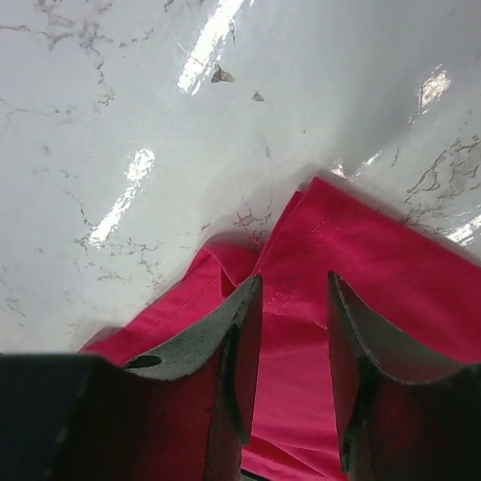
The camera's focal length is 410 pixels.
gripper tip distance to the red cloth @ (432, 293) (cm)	7.7
